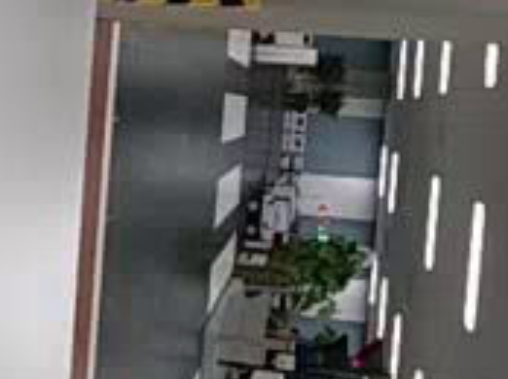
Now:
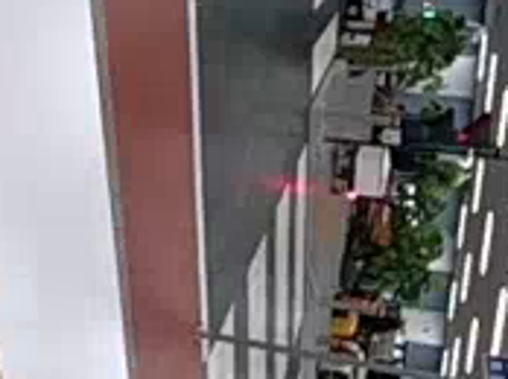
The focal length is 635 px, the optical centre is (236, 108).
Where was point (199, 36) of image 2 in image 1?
[105, 250]
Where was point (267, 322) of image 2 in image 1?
out of view
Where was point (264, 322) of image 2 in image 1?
out of view
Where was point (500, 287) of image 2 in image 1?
out of view
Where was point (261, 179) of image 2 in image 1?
out of view
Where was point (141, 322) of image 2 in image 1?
out of view
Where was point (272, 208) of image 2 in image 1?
out of view
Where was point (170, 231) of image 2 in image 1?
out of view
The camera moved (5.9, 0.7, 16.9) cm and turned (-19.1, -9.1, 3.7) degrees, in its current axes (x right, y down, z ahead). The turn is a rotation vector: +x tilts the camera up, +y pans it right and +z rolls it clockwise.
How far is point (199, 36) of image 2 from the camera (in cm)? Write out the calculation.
Match in image 1: (105, 250)
Lens distortion: small
Without the rotation = (105, 250) rotated by (19.1, 9.1, -3.7) degrees = (212, 39)
Shift in x = 212 - 199 = 13 px
Pixels from centre = 212 - 236 = -24 px
Depth = (focal length * move right - pixels from centre * move ahead) / shift = (635 * 5.9 - (-24) * 16.9) / 13 = (3746.5 - (-405.6)) / 13 = 4152.1 / 13 = 319.4 cm
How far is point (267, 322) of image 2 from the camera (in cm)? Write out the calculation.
Match in image 1: out of view, so can't triangulate
Depth by eye: about 542.4 cm
